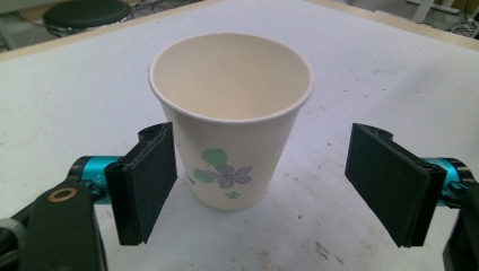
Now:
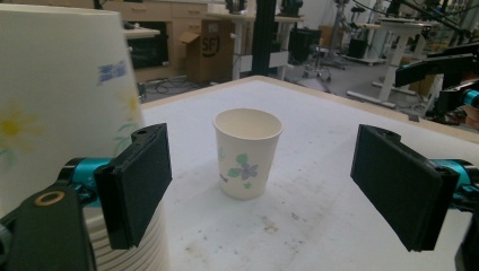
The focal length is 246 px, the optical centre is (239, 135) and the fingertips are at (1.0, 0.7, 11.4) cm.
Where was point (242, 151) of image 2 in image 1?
[214, 145]
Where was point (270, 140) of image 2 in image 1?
[280, 120]
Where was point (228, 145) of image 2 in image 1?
[184, 131]
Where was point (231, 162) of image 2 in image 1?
[194, 159]
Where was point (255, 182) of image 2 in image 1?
[248, 189]
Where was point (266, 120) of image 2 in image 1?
[276, 60]
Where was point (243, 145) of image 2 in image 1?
[217, 132]
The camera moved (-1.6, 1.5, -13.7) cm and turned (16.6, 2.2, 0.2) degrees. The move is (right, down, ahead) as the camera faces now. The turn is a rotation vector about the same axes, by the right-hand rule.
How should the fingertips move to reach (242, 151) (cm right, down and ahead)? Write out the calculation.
Same point in image 1: (214, 145)
Lens distortion: small
With the camera's turn undone = (214, 145) rotated by (-16.6, -2.2, -0.2) degrees = (203, 220)
Parallax in y = 220 - 151 = 69 px
Pixels from centre = 220 - 135 = 85 px
Depth = (focal length · move down - pixels from centre · move ahead) / parallax = (246 · 1.5 - 85 · (-13.7)) / 69 = (369 - (-1164.5)) / 69 = 1533.5 / 69 = 22.2 cm
Right of the camera = (x - centre x) · depth / focal length = (242 - 239) · 22.2 / 246 = 0.3 cm
Down from the camera = (y - centre y) · depth / focal length = (151 - 135) · 22.2 / 246 = 1.4 cm
Offset = (right, down, depth) - fingertips = (0.3, 1.4, 22.2) - (1.0, 0.7, 11.4) = (-0.7, 0.7, 10.8) cm
Between the fingers? no
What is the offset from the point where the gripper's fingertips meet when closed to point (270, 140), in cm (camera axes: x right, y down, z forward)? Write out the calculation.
Same point in image 1: (280, 120)
Lens distortion: small
With the camera's turn undone = (280, 120) rotated by (-16.6, -2.2, -0.2) degrees = (271, 192)
Parallax in y = 192 - 140 = 52 px
Pixels from centre = 192 - 135 = 57 px
Depth = (focal length · move down - pixels from centre · move ahead) / parallax = (246 · 1.5 - 57 · (-13.7)) / 52 = (369 - (-780.9)) / 52 = 1149.9 / 52 = 22.1 cm
Right of the camera = (x - centre x) · depth / focal length = (270 - 239) · 22.1 / 246 = 2.8 cm
Down from the camera = (y - centre y) · depth / focal length = (140 - 135) · 22.1 / 246 = 0.4 cm
Offset = (right, down, depth) - fingertips = (2.8, 0.4, 22.1) - (1.0, 0.7, 11.4) = (1.8, -0.3, 10.7) cm
Between the fingers? no
